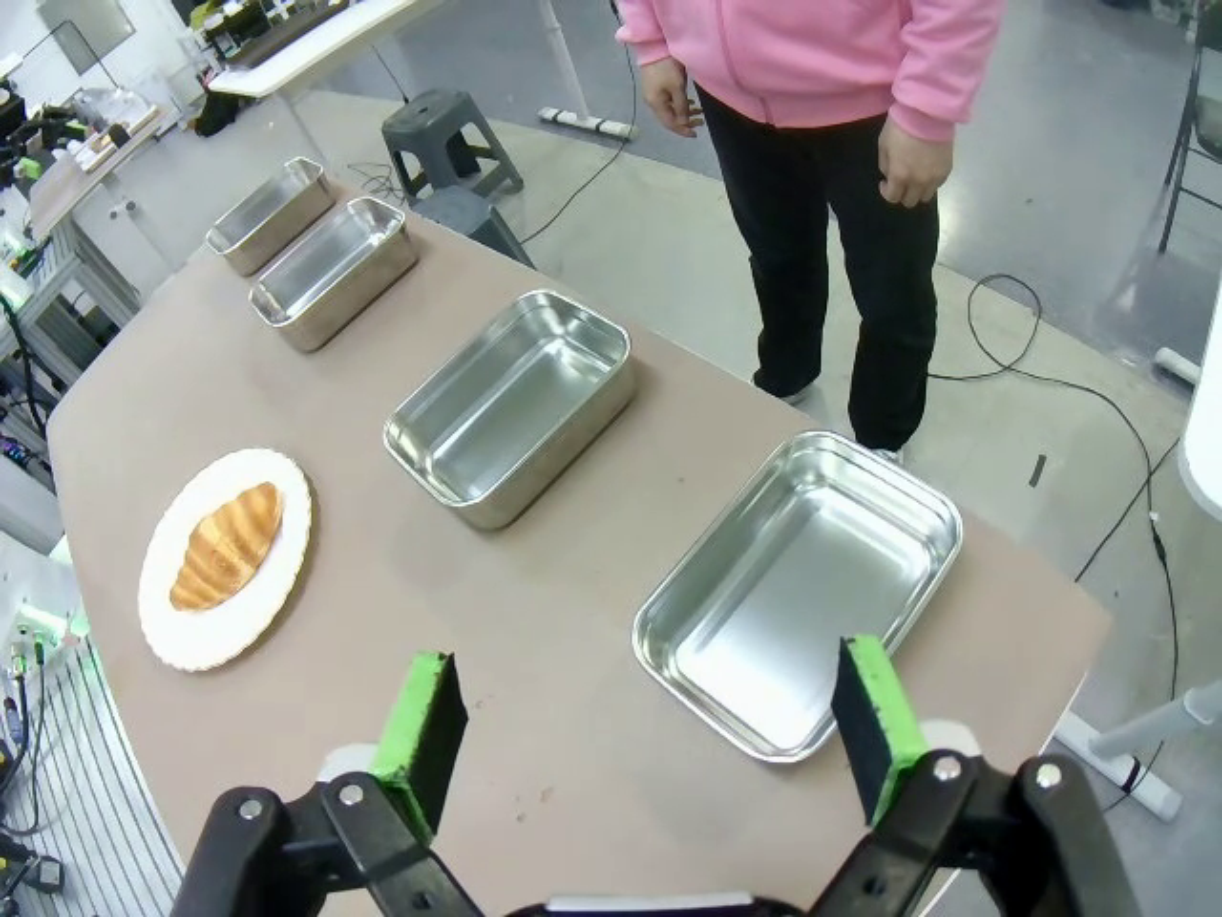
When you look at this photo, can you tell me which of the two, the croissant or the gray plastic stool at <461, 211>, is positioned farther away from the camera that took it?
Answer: gray plastic stool
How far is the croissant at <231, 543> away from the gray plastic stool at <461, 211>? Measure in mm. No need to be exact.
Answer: 1237
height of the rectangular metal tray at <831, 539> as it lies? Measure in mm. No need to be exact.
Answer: 48
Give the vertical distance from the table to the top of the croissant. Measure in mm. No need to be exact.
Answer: 43
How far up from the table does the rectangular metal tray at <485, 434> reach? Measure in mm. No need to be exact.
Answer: 54
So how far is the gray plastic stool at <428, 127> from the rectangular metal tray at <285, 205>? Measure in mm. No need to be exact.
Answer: 1323
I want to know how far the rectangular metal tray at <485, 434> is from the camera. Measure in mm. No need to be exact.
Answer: 556
